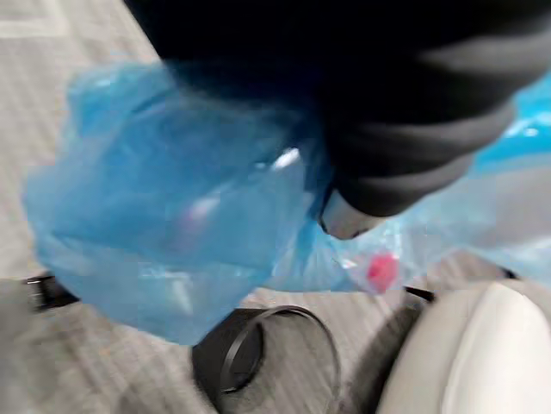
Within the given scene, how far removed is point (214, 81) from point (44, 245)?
10.1 centimetres

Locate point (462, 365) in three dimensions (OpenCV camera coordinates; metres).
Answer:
(0.427, 0.360, 0.621)

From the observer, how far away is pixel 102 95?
0.101 meters

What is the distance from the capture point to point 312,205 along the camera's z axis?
0.089 metres

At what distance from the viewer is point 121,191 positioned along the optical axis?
91mm

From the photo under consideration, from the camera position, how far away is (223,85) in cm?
8.7

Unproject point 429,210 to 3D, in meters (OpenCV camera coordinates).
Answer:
(0.081, -0.003, 0.146)

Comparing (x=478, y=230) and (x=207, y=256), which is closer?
(x=207, y=256)

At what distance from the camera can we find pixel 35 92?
51.2cm

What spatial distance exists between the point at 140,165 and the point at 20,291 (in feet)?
1.766

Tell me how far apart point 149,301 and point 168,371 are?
571mm

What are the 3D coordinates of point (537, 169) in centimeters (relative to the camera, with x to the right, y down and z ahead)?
(12.8, -2.3, 13.1)

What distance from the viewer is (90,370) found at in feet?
1.540

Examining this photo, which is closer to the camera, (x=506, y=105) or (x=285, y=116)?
(x=506, y=105)

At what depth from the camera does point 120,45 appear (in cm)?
64.8

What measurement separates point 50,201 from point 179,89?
0.249 feet

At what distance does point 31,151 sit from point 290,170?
0.634 meters

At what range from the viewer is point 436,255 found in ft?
0.548

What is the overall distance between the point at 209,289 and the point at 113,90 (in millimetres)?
83

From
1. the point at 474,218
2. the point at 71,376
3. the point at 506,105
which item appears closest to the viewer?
the point at 506,105

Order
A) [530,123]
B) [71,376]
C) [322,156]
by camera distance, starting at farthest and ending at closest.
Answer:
[71,376] → [530,123] → [322,156]

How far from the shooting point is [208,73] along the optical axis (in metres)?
0.086

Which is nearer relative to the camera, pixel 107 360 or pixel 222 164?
pixel 222 164
